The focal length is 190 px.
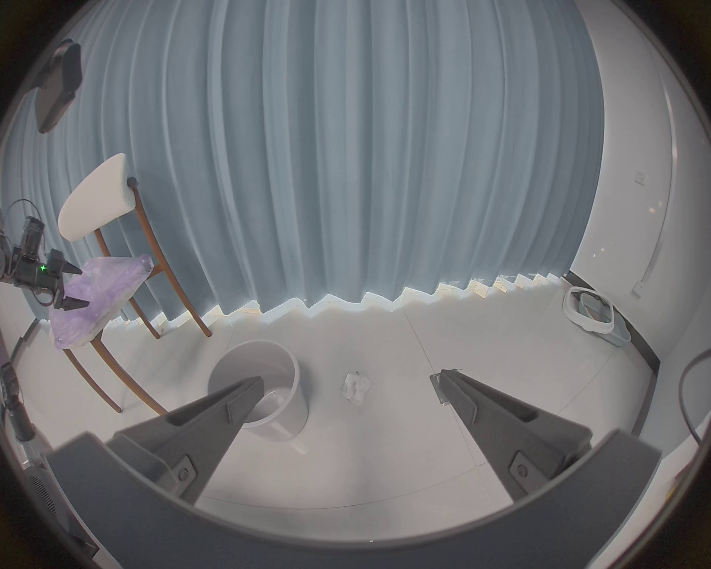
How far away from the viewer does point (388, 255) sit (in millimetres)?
785

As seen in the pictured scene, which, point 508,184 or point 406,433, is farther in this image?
point 508,184

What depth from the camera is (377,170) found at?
0.623 meters

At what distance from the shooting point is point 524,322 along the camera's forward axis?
76.2 centimetres

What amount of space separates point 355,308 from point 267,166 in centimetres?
68.4

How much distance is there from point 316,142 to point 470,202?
2.099 feet

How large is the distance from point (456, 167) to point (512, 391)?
825 millimetres

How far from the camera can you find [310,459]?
396 millimetres

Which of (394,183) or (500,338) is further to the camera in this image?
(500,338)

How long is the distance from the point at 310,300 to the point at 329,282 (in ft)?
0.389

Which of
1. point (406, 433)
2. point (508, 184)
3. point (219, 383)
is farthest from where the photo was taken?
point (508, 184)

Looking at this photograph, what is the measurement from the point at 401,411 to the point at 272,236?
760 millimetres

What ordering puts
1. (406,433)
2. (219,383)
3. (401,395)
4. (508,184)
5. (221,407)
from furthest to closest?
(508,184)
(401,395)
(406,433)
(219,383)
(221,407)

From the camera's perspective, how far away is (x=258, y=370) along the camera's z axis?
1.611ft

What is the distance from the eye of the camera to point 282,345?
17.10 inches

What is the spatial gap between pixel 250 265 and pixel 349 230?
1.322ft

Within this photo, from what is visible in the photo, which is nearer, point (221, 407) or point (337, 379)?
point (221, 407)

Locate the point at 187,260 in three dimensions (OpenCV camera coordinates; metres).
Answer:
(-0.727, -0.106, 0.671)

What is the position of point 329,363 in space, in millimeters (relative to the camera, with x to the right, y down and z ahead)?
(-91, 278, 653)

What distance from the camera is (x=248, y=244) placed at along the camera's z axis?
64.6 centimetres

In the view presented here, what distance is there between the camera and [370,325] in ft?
2.637

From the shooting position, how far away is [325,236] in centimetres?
75.9

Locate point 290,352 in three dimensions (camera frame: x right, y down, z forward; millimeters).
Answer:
(-151, 156, 423)
